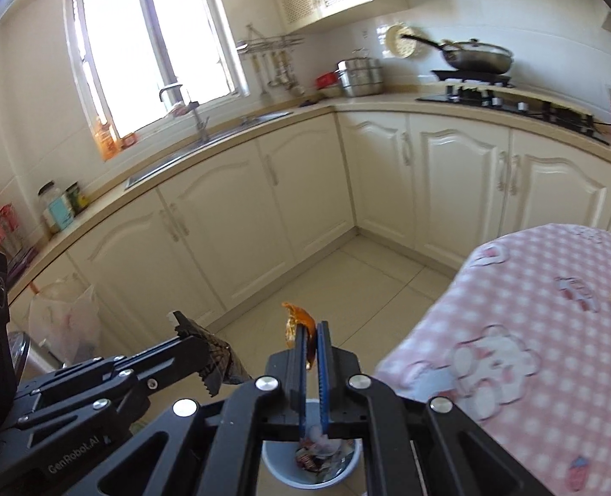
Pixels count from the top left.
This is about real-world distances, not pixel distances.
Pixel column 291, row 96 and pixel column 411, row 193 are 108cm apart.
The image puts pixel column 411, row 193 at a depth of 108cm.
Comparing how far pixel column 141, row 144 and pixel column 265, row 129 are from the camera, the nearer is pixel column 265, row 129.
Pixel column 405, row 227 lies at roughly 122cm from the camera.
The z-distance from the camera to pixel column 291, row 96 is 157cm.
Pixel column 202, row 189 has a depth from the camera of 93cm.
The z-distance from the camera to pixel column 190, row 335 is 13cm.
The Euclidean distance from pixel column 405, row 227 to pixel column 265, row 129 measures 79cm.
